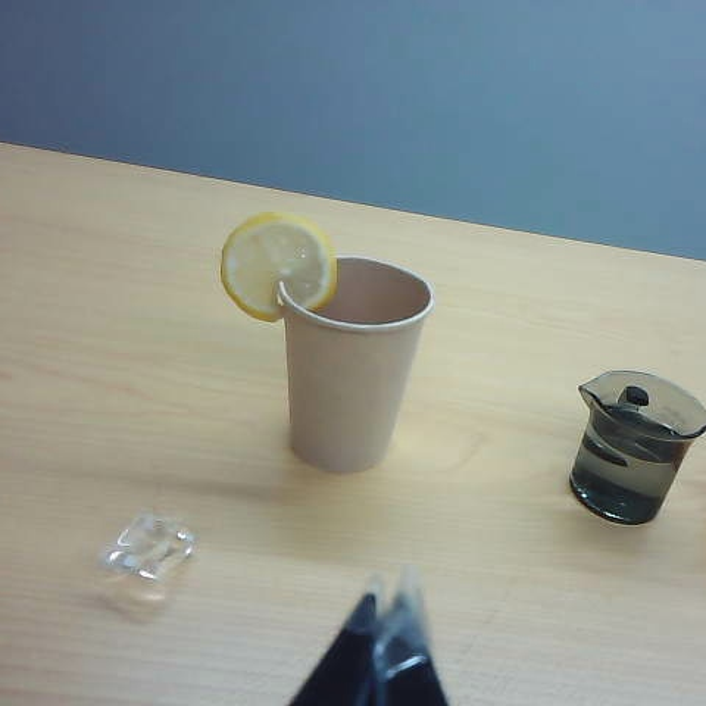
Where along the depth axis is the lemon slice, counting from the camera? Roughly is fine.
30 cm.
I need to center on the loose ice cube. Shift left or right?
Left.
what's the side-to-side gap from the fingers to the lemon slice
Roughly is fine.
Left: 7 cm.
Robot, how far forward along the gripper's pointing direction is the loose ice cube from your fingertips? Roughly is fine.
14 cm.
